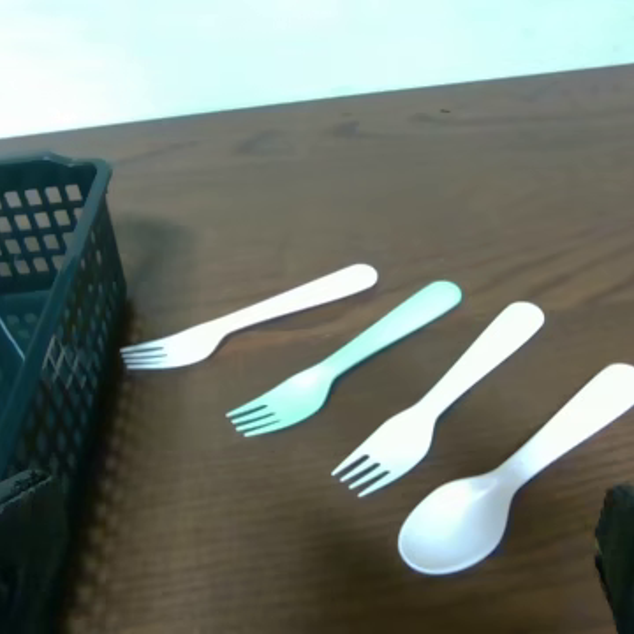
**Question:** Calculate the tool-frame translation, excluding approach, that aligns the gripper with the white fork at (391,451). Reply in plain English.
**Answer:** In the end effector's frame, pointing the fingers straight at the white fork at (391,451) calls for a shift of 1.2in to the right and 3.9in down.

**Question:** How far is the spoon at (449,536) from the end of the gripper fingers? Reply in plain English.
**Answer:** Looks like 6.3in.

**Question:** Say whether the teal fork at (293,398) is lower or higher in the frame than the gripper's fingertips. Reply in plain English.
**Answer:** In the frame, the teal fork at (293,398) appears higher than the gripper's fingertips.

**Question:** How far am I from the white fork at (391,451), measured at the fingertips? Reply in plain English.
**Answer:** approx 7.0in

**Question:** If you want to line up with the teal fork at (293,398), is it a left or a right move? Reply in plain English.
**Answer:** Left for the teal fork at (293,398).

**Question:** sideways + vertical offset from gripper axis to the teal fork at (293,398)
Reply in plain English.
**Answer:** In gripper coordinates, pointing the fingers straight at the teal fork at (293,398) calls for a shift of 0.7in to the left and 3.6in down.

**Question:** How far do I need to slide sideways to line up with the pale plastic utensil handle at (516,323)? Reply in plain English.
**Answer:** Roughly 4.2in to the right.

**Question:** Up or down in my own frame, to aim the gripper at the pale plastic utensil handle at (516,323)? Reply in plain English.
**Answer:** In gripper coordinates, the vertical direction toward the pale plastic utensil handle at (516,323) is down.

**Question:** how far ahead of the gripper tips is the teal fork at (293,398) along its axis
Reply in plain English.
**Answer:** 7.1in from the fingertips.

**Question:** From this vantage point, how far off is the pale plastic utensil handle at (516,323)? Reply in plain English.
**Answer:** The camera is 12.8in from the pale plastic utensil handle at (516,323).

